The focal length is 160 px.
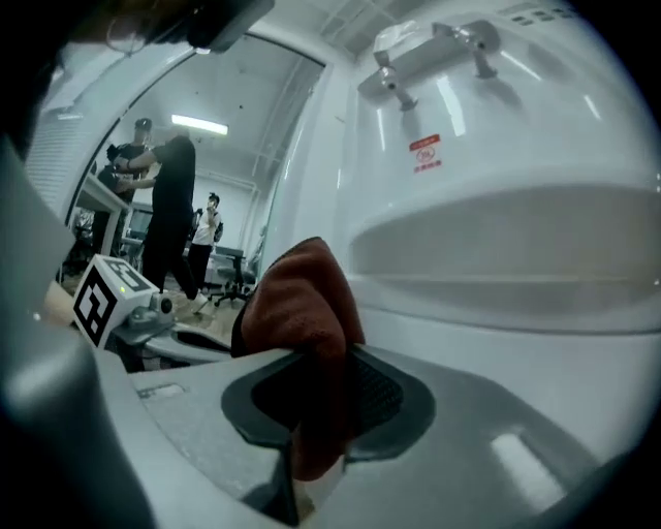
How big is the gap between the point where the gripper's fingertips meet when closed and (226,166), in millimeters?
5388

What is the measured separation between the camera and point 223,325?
1.17 m

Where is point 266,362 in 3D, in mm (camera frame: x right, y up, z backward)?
(-34, -51, -73)

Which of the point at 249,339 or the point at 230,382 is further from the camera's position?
the point at 249,339

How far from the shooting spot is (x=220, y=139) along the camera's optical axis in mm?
2828

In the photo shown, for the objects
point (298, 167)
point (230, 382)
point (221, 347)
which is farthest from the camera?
point (298, 167)

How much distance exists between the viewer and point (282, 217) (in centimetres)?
55.1

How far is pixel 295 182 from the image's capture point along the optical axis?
0.58 metres

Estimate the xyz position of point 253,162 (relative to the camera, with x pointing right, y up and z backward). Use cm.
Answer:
(-213.0, 284.4, -356.0)

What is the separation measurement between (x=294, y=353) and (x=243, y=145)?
15.963 feet

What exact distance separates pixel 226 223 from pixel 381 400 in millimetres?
4985

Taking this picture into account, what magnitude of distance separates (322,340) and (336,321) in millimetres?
16

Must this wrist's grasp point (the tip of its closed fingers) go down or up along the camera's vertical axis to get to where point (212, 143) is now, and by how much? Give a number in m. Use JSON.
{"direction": "up", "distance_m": 3.278}

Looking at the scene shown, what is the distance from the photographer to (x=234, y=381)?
0.05 metres

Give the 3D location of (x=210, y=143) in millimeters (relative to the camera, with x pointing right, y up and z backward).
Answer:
(-3173, 3234, -2822)

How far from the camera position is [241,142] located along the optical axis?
117.49 inches

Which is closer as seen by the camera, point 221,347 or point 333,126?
point 221,347

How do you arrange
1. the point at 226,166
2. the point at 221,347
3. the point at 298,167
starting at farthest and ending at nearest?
the point at 226,166
the point at 298,167
the point at 221,347

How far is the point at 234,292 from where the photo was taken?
2.21 metres

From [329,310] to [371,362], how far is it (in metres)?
0.04

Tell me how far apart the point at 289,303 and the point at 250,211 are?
4967mm

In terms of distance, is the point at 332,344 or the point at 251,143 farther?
the point at 251,143

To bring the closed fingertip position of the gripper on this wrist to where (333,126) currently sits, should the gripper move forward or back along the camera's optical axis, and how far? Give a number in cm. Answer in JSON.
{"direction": "forward", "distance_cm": 57.9}

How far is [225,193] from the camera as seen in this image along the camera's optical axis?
12.448 ft

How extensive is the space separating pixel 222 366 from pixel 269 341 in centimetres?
3.9

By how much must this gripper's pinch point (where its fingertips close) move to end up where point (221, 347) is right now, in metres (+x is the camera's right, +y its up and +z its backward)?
(-0.135, -0.052, -0.058)

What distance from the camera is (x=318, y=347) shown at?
0.302 ft
